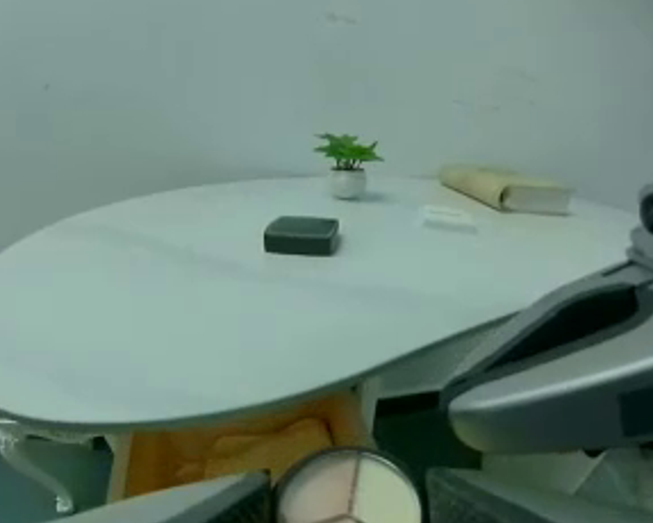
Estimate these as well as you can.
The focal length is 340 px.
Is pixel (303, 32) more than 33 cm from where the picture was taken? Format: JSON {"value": true}
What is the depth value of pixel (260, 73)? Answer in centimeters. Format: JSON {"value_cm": 65.6}
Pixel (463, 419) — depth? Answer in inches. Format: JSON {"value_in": 4.2}
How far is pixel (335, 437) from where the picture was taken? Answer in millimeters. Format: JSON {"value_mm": 357}
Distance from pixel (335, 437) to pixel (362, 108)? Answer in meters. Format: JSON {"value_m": 0.642}
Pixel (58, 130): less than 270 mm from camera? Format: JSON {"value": false}
